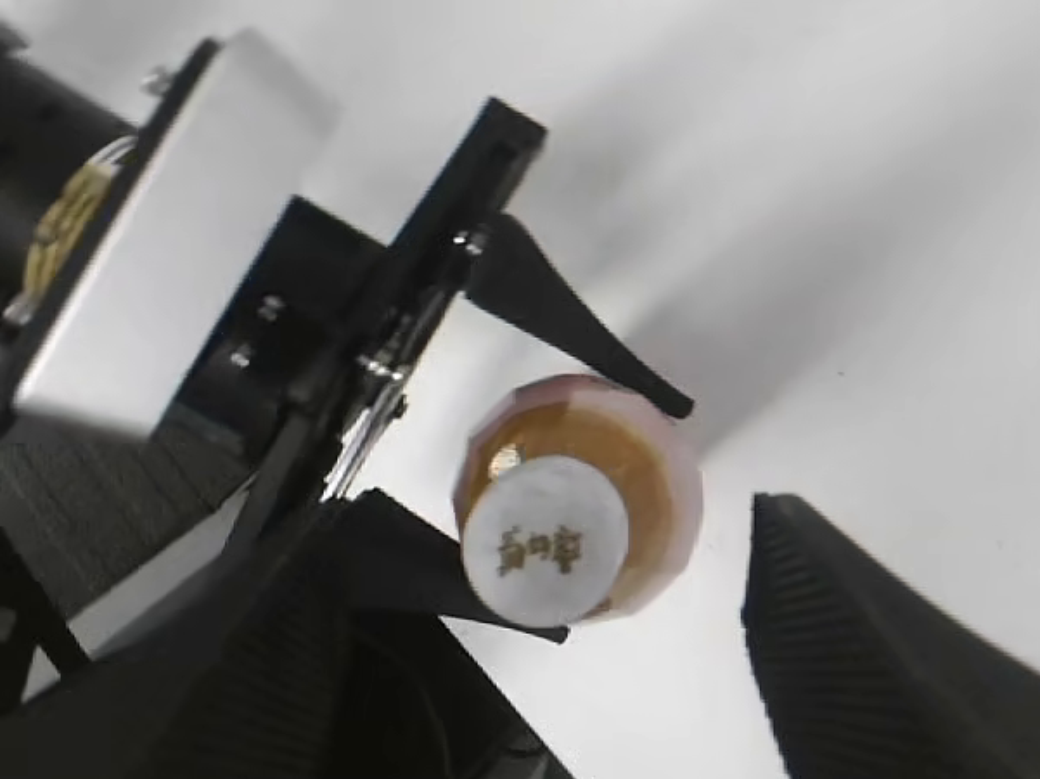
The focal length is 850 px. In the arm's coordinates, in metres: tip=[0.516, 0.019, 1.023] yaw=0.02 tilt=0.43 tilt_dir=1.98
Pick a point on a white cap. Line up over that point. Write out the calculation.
White cap: at (547, 528)
Where the gripper would land: (577, 517)
Error right in the picture ~ -0.006 m
Error up in the picture ~ -0.002 m
Picture right, in the arm's axes = (cos(yaw), sin(yaw)) = (cos(0.02), sin(0.02)) = (1.000, 0.020)
Picture up, in the arm's axes = (-sin(yaw), cos(yaw)) = (-0.020, 1.000)
Move = error right * picture right + error up * picture up = -0.006 * (1.000, 0.020) + (-0.002) * (-0.020, 1.000) = (-0.006, -0.002) m
Goal = tip + move = (0.516, 0.019) + (-0.006, -0.002) = (0.510, 0.017) m
Length of the move = sqrt((-0.006)**2 + (-0.002)**2) = 0.006 m
Already lined up (within 0.02 m)? 0.006 < 0.02, so yes
